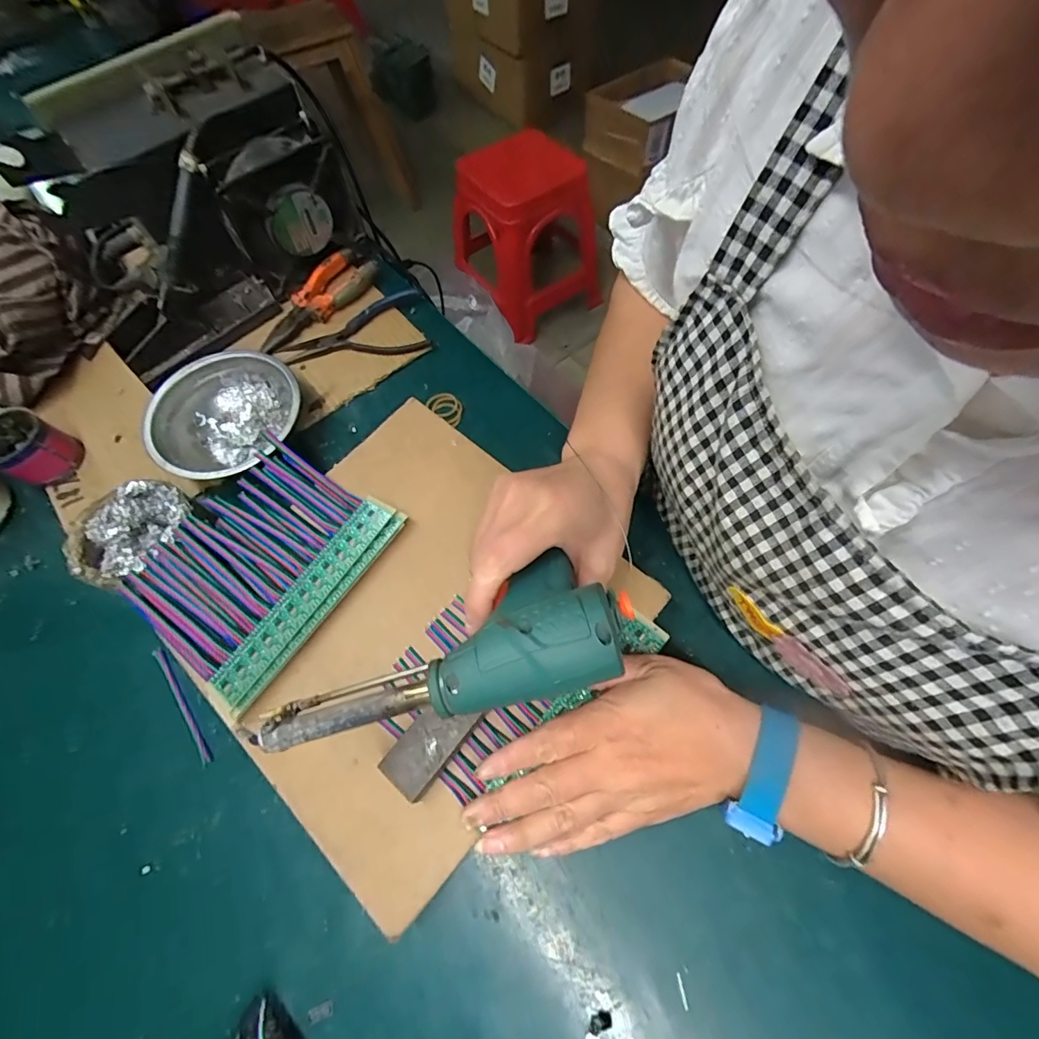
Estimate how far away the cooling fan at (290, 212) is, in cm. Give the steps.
Opposite edges: (249, 141), (329, 253)
Actual size parallel to the image plane ≈ 13.4 cm
Size in pixels = √((329 − 249)² + (253 − 141)²) = 138 px
Focal length ≈ 490 px
Depth = focal length × actual size / size in pixels = 490 × 13.4 / 138 = 47.6 cm
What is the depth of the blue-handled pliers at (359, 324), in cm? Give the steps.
Opposite edges: (295, 363), (425, 339)
Actual size parallel to the image plane ≈ 13.1 cm
Size in pixels = √((425 − 295)² + (363 − 339)²) = 132 px
Depth = focal length × actual size / size in pixels = 490 × 13.1 / 132 = 48.6 cm
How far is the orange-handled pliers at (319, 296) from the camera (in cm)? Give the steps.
Opposite edges: (260, 351), (374, 261)
Actual size parallel to the image plane ≈ 14.8 cm
Size in pixels = √((374 − 260)² + (351 − 261)²) = 145 px
Depth = focal length × actual size / size in pixels = 490 × 14.8 / 145 = 50.0 cm
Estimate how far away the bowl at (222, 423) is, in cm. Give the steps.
Opposite edges: (144, 415), (299, 415)
Actual size parallel to the image plane ≈ 13.5 cm
Size in pixels = 299 − 144 = 155 px
Depth = focal length × actual size / size in pixels = 490 × 13.5 / 155 = 42.7 cm
